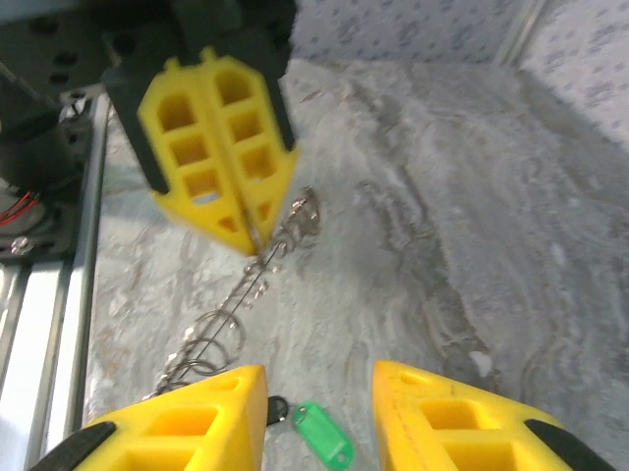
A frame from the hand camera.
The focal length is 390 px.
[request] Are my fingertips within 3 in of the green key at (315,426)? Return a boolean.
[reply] False
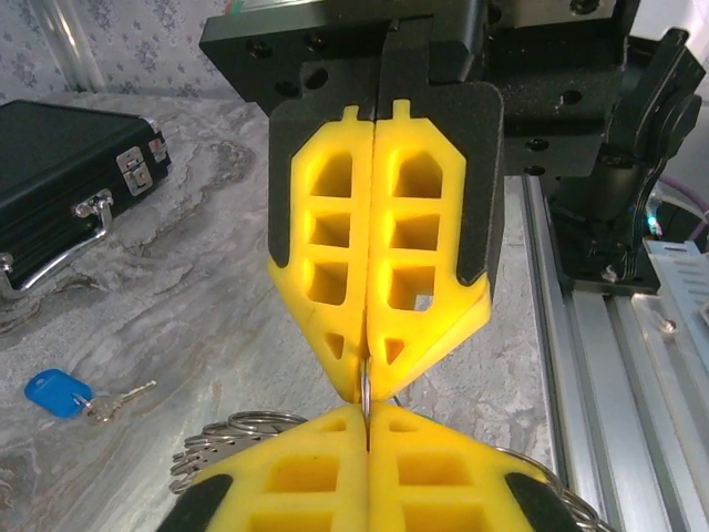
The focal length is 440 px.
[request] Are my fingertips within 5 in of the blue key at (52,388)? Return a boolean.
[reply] False
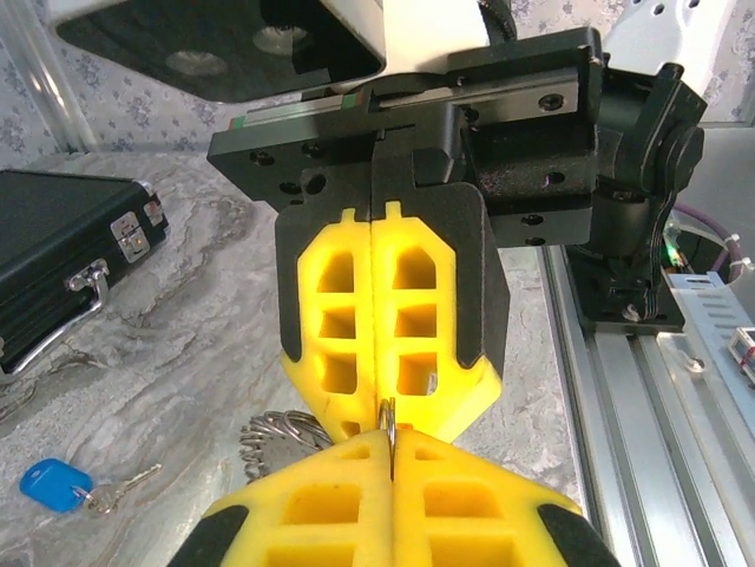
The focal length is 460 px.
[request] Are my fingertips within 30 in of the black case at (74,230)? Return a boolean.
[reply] True
